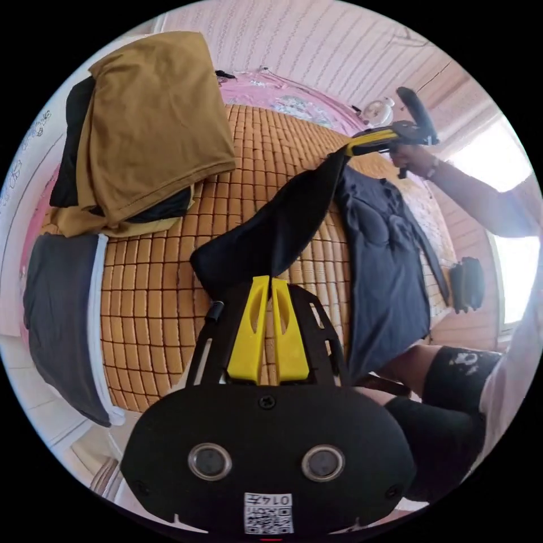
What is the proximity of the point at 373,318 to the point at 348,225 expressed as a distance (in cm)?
21.2

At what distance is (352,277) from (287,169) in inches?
10.95

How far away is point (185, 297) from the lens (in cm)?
20.8

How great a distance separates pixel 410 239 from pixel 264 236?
490 mm

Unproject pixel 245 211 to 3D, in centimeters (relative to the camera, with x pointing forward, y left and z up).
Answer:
(26.2, 5.0, 11.5)

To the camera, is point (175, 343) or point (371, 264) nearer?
point (175, 343)

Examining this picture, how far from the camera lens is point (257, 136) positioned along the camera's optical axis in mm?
324

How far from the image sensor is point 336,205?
341 millimetres

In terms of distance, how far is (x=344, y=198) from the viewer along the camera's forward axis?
13.08 inches

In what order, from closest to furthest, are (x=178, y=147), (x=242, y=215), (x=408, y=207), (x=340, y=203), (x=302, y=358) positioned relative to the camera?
(x=302, y=358) → (x=178, y=147) → (x=242, y=215) → (x=340, y=203) → (x=408, y=207)

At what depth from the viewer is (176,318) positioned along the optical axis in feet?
0.648

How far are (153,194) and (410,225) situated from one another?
69.2cm

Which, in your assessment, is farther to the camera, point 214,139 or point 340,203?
point 340,203

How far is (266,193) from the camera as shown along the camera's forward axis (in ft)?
0.928

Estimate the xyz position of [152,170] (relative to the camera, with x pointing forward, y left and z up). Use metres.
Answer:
(0.135, 0.149, 0.131)

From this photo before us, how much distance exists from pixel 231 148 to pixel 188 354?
332mm

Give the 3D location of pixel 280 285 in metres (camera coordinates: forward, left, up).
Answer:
(0.113, -0.005, -0.006)

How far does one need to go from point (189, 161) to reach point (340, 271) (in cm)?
32.1

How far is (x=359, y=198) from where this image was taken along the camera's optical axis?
1.148 ft

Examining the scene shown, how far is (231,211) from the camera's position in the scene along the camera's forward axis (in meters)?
0.255

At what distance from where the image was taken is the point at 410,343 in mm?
333

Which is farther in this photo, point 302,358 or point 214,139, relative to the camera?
point 214,139

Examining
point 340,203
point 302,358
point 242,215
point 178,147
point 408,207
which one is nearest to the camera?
point 302,358
